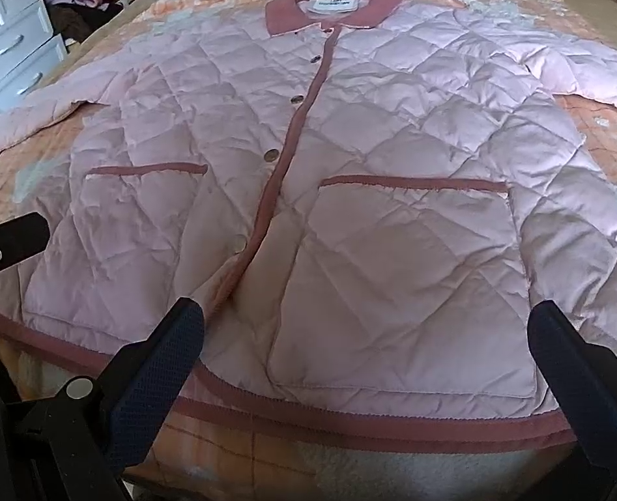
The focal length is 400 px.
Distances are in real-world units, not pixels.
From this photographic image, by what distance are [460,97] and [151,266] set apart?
0.321m

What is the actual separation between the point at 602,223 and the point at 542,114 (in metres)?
0.133

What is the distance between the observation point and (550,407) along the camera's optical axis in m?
0.173

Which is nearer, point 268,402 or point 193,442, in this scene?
point 268,402

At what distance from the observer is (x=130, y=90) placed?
19.07 inches

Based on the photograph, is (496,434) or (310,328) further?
(310,328)

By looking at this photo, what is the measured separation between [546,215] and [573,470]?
0.171m

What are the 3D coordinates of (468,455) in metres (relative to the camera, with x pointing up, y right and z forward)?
(-0.121, 0.085, 0.196)

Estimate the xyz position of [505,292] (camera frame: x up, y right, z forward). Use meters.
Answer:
(-0.027, 0.112, 0.212)

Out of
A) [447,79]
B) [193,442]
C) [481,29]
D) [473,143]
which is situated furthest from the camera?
[481,29]

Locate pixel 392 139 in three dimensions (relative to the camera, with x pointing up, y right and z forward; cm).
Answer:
(9.6, 7.2, 33.0)

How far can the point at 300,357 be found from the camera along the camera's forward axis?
0.219 meters

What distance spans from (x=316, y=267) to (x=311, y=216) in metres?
0.048

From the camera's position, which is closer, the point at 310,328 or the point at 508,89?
the point at 310,328

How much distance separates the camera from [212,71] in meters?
0.483

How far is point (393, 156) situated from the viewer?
314 mm

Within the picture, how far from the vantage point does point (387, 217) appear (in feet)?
0.878

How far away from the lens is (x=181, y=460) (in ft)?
0.799

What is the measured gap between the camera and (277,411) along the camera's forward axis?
0.213m

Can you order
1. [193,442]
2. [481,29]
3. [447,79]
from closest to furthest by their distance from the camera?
1. [193,442]
2. [447,79]
3. [481,29]

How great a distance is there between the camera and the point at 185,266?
0.917ft

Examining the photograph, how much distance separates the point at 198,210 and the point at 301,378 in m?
0.161

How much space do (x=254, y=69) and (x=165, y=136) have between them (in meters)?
0.159
